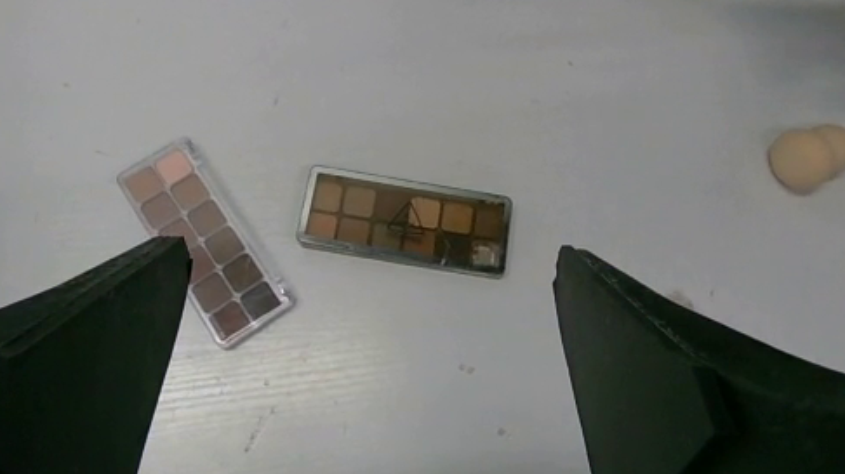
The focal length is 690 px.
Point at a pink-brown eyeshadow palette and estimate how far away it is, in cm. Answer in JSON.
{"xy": [239, 296], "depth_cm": 40.8}
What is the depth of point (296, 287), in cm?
41.6
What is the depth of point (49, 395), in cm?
9.2
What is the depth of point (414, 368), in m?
0.403
